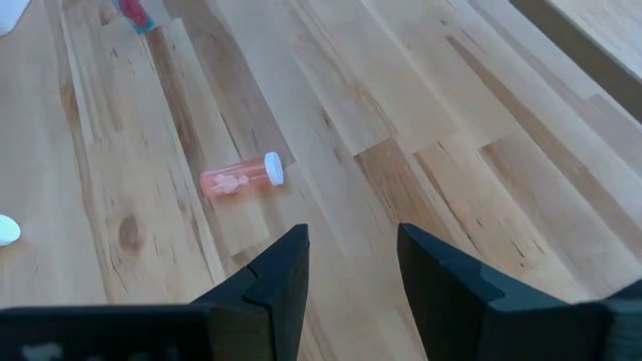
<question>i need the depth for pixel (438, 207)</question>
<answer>252 millimeters</answer>
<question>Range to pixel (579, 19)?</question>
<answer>302 millimeters</answer>
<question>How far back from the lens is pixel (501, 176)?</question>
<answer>255 millimeters</answer>
